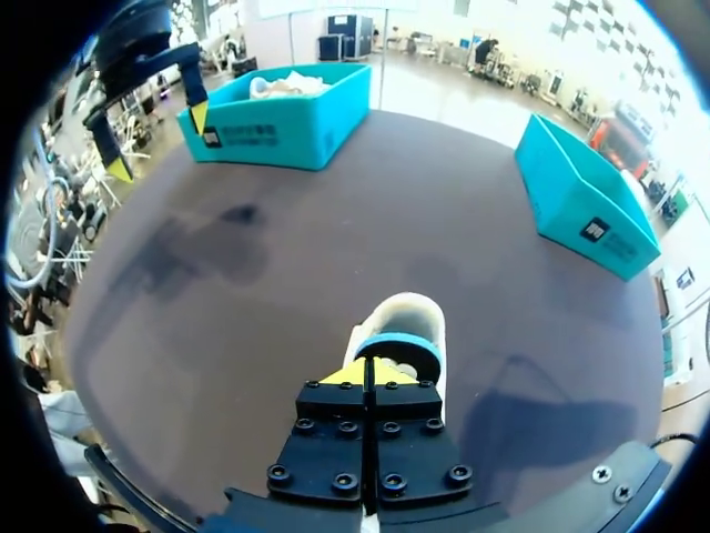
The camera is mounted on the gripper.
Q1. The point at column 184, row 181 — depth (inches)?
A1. 14.6 inches

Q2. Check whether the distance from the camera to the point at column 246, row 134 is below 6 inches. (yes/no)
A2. no

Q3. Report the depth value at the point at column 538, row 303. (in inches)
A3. 10.9 inches

